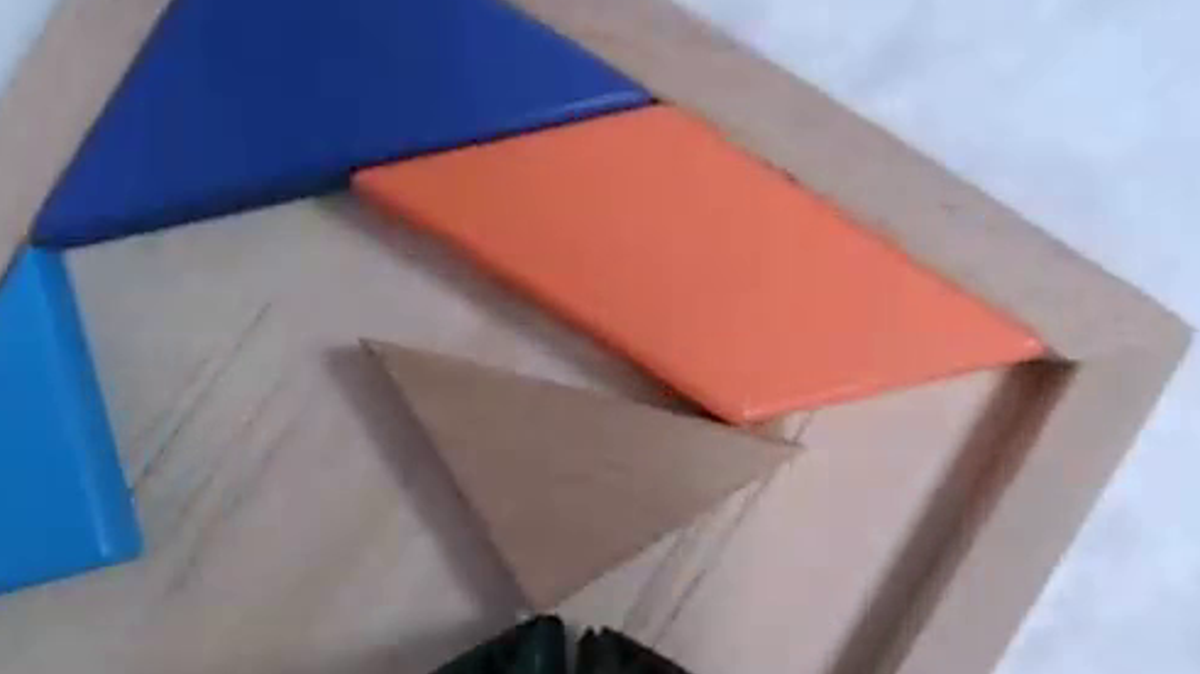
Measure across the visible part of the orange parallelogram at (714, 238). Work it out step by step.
True size: about 2.5 cm
Endpoints: (636, 363), (763, 161)
Size in the image = sqrt((763 - 636)^2 + (363 - 161)^2) = 239 px
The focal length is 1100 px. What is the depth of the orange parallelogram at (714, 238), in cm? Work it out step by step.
Distance from the camera = focal length * true size / size in the image = 1100 * 2.5 / 239 = 11.5 cm
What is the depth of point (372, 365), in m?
0.12
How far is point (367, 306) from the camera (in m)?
0.12
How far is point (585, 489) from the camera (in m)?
0.12
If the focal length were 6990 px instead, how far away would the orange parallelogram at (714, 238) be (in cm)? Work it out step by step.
Distance from the camera = focal length * true size / size in the image = 6990 * 2.5 / 239 = 73.1 cm
